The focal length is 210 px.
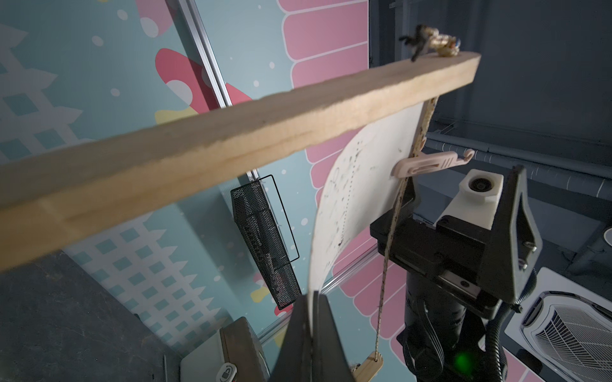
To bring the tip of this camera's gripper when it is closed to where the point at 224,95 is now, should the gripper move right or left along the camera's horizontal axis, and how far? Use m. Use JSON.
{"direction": "left", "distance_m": 0.196}

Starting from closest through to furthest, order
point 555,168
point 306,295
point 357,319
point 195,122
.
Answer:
point 195,122, point 306,295, point 357,319, point 555,168

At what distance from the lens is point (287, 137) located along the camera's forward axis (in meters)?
0.07

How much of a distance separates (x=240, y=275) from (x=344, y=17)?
84.9 cm

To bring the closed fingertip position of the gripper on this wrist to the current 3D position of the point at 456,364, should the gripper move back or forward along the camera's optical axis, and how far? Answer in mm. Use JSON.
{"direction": "forward", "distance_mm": 119}

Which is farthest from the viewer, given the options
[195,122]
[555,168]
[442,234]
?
[555,168]

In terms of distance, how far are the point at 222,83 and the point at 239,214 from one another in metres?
0.28

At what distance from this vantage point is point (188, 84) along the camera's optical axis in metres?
0.48

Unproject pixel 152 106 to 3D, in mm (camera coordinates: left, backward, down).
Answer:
(340, -463, -160)

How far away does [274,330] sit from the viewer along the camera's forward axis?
932 mm

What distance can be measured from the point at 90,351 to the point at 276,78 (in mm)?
671

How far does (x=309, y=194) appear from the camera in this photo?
31.95 inches

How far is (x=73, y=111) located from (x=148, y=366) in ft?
1.85

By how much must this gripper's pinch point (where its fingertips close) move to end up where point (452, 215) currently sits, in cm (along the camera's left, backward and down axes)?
(-15.0, -12.8, -2.1)

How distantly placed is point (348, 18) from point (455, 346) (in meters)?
0.74

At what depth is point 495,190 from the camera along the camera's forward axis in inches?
8.67

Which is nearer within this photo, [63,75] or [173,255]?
[63,75]

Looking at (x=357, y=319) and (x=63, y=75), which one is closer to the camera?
(x=63, y=75)

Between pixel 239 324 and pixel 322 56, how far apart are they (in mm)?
844

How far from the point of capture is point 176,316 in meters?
0.68

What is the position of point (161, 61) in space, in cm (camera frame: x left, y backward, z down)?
(30.6, -44.4, -24.2)

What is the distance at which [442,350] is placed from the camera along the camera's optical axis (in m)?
0.21

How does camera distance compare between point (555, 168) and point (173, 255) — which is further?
point (555, 168)

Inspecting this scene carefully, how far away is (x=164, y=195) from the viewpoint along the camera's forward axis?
54 millimetres

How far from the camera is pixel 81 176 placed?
0.05 meters

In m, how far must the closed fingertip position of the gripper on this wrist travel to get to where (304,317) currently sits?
0.02

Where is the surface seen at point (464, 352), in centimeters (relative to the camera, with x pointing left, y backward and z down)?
(-15.6, -21.4, 15.7)
